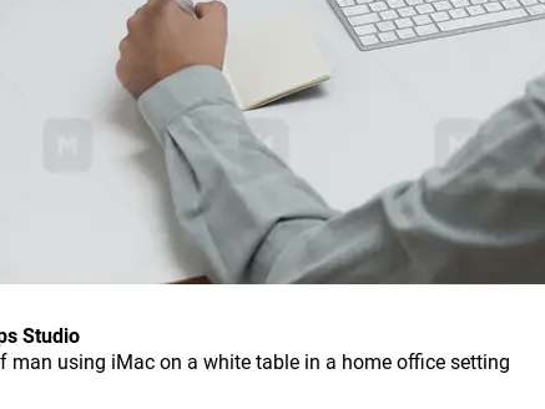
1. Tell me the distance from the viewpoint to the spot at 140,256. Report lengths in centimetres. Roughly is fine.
185 cm.
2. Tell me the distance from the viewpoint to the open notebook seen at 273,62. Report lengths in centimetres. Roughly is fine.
205 cm.
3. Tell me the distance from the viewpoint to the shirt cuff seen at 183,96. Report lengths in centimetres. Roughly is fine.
196 cm.
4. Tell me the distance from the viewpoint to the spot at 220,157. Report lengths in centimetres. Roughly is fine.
189 cm.
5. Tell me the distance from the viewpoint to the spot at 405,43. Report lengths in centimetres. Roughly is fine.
211 cm.
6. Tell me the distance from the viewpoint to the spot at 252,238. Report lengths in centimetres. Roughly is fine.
182 cm.
